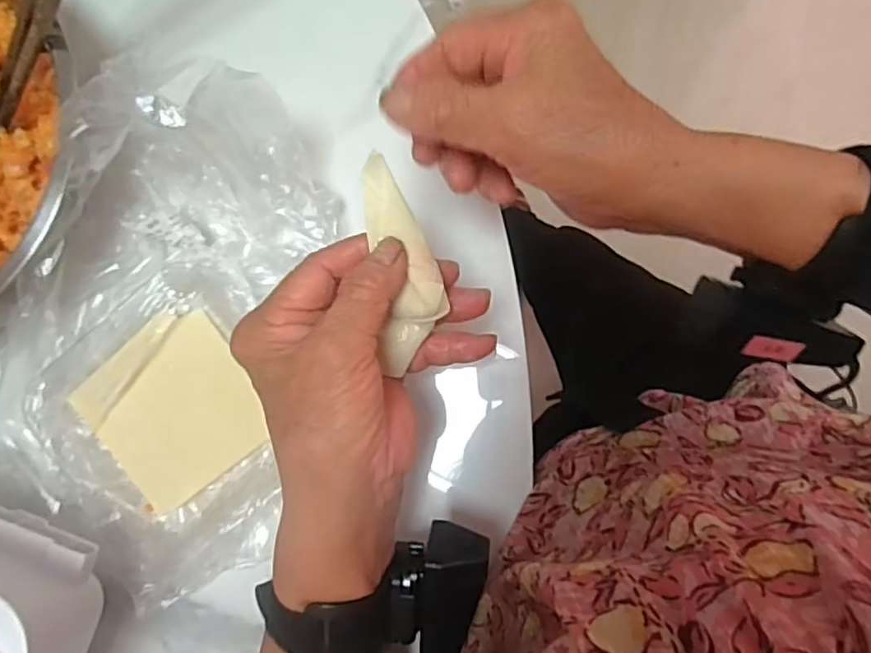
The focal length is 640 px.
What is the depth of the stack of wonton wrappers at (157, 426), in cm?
36.5
